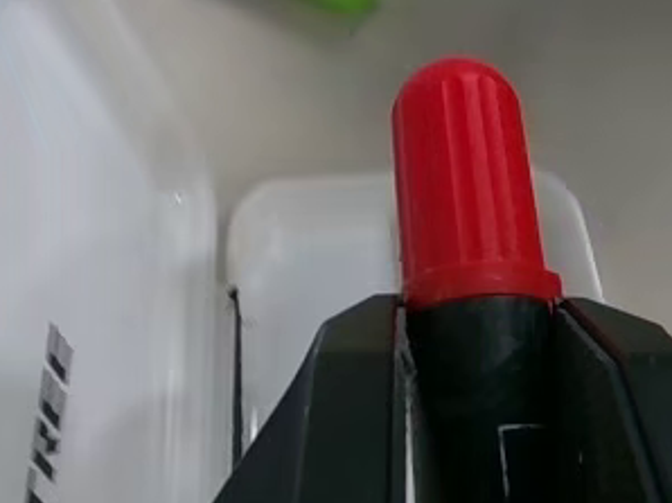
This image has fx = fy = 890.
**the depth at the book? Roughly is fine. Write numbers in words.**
can't see any book

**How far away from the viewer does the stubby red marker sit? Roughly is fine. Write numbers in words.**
nine centimetres

